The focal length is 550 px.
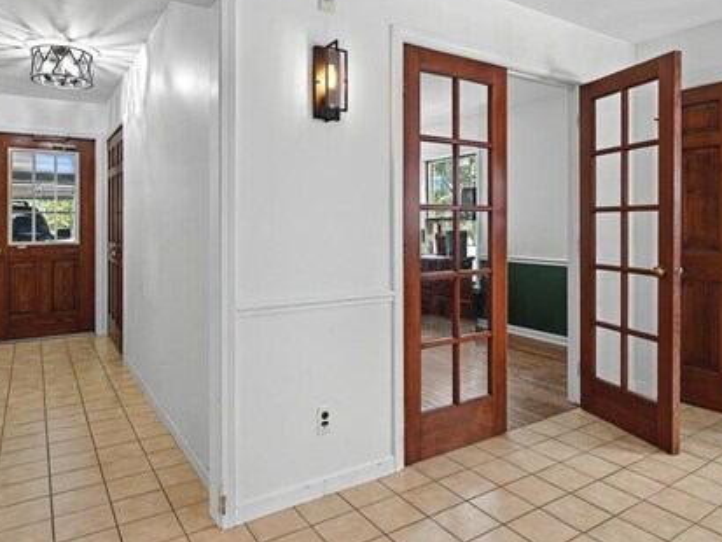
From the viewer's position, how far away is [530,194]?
6120mm

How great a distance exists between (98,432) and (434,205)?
2472 millimetres

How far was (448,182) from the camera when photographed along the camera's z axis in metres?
3.30

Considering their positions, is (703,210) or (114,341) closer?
(703,210)

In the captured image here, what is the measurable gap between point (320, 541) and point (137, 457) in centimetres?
137

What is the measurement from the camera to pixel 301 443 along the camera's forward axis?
2600 millimetres

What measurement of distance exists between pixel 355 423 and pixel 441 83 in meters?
1.95

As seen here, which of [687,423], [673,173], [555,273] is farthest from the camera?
[555,273]

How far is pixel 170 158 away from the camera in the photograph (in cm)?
335

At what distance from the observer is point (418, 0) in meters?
2.82

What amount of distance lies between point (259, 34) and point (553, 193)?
4312 mm

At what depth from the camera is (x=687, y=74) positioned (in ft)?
12.0

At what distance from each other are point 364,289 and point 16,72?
4.21 meters

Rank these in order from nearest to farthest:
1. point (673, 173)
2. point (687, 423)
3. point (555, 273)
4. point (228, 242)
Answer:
point (228, 242)
point (673, 173)
point (687, 423)
point (555, 273)

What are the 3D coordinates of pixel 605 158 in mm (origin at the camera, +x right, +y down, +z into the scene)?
(1706, -788, 3731)

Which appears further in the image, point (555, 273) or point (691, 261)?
point (555, 273)

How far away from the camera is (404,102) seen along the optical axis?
2.84m

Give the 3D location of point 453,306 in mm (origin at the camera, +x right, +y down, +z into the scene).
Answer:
(527, 197, 3122)

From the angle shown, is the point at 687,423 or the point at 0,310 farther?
the point at 0,310

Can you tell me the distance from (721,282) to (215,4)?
11.5ft

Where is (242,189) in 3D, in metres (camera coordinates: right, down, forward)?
(-0.51, -0.35, 2.36)

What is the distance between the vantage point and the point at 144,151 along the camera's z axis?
13.4 feet

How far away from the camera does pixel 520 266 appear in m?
6.16
